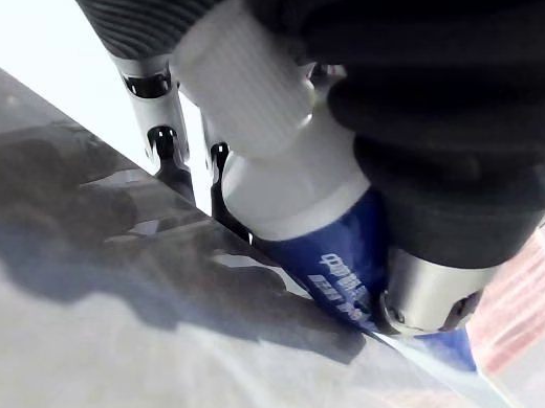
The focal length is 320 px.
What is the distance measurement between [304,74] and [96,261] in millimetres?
97

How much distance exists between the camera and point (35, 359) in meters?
0.09

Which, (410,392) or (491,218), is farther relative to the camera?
(410,392)

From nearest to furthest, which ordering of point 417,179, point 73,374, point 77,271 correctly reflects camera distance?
point 417,179
point 73,374
point 77,271

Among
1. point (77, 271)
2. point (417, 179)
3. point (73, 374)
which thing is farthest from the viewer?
point (77, 271)

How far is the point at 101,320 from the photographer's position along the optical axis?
4.20 inches

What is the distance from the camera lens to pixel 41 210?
5.10 inches

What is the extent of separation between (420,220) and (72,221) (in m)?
0.12

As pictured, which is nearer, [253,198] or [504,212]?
[504,212]

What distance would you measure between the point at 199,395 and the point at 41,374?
1.78 inches

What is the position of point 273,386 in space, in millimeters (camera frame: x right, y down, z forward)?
(0, 68, 118)

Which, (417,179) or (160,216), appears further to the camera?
(160,216)

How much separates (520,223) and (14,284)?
0.16m

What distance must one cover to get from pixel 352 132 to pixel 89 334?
100mm

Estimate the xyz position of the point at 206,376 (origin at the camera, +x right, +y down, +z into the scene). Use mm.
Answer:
(-22, 59, 109)

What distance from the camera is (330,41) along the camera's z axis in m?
0.05

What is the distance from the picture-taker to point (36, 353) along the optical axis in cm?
9.2

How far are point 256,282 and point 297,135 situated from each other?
7.3cm

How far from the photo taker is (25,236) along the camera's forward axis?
12.5 centimetres

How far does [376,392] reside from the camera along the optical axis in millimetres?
139

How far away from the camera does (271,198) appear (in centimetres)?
8.9

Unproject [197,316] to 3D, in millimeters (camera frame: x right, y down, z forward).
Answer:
(-27, 41, 118)

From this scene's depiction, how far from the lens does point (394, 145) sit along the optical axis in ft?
0.22
